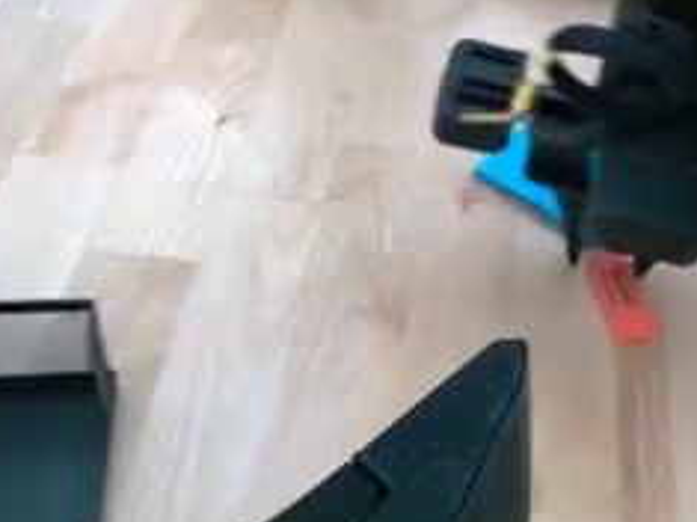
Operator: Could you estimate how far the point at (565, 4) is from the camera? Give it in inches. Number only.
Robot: 23.5
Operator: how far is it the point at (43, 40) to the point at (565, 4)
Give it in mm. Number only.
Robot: 299
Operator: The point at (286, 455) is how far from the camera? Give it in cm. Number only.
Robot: 39.0
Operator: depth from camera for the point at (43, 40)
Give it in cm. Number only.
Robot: 54.2
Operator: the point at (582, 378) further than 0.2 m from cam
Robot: yes
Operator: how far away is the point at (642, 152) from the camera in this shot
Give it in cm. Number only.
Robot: 35.6
